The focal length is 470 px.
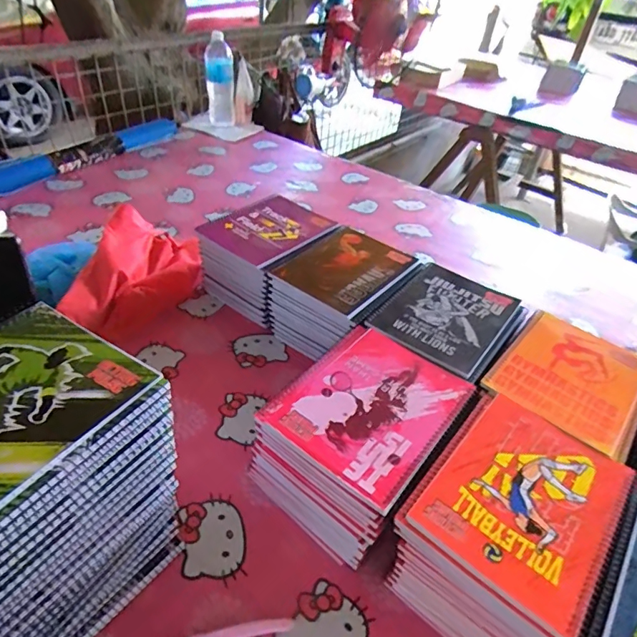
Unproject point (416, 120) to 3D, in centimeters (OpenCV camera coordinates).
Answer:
(54.0, -108.5, 255.7)

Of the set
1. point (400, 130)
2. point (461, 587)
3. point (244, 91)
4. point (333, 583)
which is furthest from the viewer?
point (400, 130)

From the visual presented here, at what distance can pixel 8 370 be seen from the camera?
358 millimetres

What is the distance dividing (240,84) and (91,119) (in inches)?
19.91

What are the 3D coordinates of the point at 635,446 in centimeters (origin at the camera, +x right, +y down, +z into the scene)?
(33.7, 13.7, 49.7)

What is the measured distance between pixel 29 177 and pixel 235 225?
0.625m

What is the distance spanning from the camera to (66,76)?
115.7 cm

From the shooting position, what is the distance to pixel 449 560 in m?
0.401

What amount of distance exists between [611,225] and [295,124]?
1578 mm

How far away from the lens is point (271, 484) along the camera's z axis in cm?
52.2

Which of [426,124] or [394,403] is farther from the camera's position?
[426,124]

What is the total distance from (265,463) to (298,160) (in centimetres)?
101.6

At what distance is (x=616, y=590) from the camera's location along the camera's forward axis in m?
0.382

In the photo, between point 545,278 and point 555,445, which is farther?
point 545,278

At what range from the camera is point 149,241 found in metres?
0.841

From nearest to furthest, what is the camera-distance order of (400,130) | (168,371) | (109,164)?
(168,371)
(109,164)
(400,130)

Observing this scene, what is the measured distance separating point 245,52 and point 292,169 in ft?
1.876

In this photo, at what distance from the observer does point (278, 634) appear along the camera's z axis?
0.435m

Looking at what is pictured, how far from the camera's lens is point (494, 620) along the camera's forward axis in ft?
1.301

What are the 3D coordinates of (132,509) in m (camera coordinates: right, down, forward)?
(-0.161, 0.165, 0.404)

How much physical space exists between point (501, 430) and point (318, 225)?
0.454 meters

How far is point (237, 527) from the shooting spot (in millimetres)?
510
